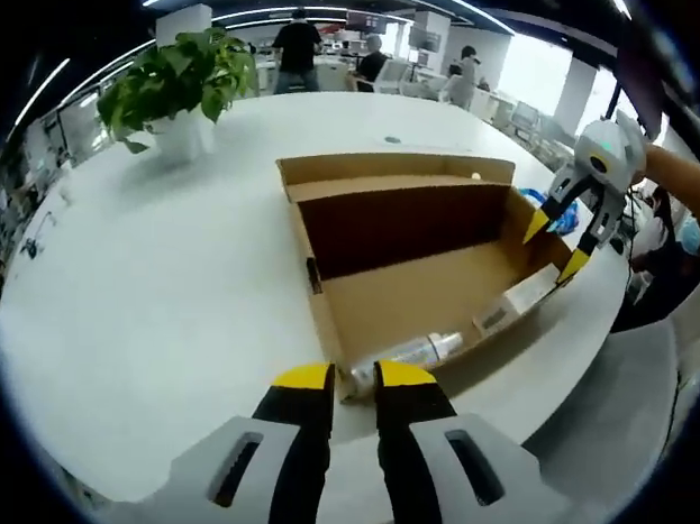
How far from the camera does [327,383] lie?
0.092 metres

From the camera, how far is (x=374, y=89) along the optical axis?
6.850 feet

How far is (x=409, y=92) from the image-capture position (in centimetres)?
247.8

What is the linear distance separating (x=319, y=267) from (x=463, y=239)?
0.204 m

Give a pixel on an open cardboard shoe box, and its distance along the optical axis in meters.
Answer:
(324, 315), 0.134 meters

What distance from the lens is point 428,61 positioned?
272.8cm

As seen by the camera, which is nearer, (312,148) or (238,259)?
(238,259)

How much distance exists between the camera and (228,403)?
159mm

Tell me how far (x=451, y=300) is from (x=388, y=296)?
0.239 ft

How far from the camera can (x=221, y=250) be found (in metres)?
0.262

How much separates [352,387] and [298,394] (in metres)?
0.038

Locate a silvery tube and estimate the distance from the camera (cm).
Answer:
(419, 351), 17.7 cm

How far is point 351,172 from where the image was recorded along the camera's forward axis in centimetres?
34.5

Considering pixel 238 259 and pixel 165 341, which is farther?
pixel 238 259

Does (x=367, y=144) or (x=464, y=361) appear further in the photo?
(x=367, y=144)

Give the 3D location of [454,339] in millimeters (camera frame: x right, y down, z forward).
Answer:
(94, 70, 191)

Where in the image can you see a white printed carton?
(515, 304)

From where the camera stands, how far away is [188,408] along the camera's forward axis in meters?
0.146

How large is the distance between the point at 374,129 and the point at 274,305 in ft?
1.696

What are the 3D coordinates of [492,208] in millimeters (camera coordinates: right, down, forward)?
(199, -75, 283)

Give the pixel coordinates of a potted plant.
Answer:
(183, 85)
